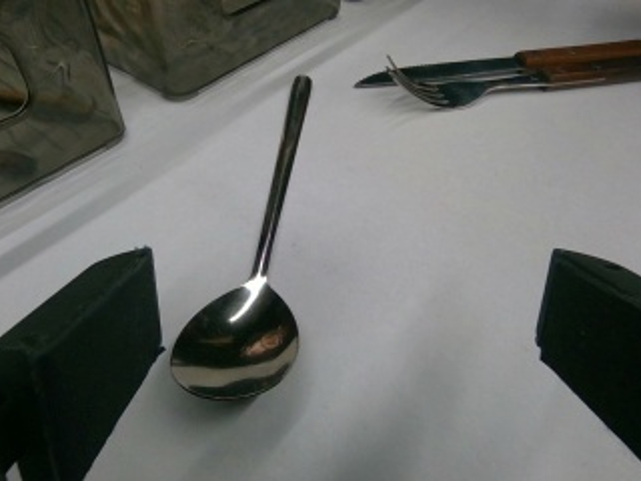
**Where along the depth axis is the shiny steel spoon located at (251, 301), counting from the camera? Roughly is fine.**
5 in

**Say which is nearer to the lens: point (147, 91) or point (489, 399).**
Point (489, 399)

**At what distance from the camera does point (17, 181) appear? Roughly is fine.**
7 in

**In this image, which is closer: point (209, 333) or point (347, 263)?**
Point (209, 333)

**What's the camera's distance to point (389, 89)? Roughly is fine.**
10 in

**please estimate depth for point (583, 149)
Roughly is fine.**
9 in

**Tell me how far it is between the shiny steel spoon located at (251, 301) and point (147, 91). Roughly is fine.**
6 in

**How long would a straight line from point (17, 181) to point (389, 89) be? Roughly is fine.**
7 in

